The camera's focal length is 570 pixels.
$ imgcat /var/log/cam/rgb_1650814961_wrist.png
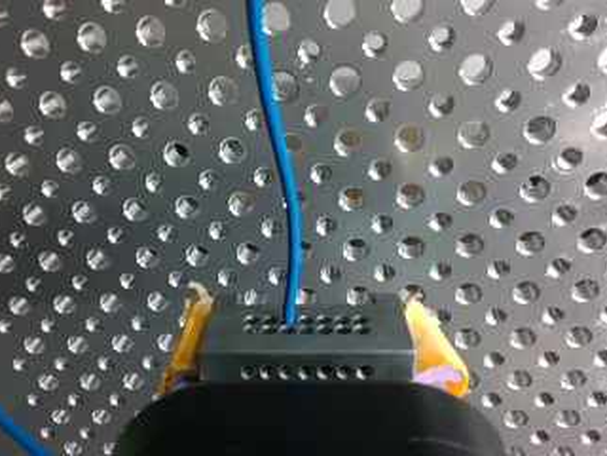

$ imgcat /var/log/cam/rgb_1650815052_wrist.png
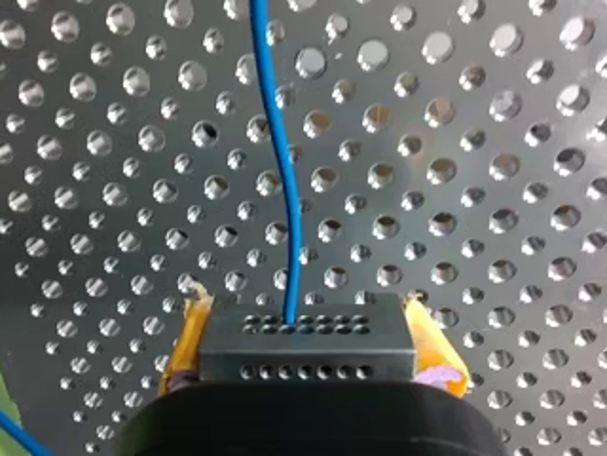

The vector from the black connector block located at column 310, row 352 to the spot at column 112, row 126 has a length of thirteen centimetres.
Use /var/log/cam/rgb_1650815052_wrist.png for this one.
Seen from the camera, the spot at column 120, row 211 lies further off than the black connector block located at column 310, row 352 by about eleven centimetres.
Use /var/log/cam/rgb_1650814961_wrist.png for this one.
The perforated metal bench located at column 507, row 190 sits nineteen centimetres from the camera.
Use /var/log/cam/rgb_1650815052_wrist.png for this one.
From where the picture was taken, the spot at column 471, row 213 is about twenty centimetres away.
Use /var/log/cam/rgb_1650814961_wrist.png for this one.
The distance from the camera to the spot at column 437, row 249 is twenty-one centimetres.
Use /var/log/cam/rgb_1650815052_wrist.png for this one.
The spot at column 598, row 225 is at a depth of twenty centimetres.
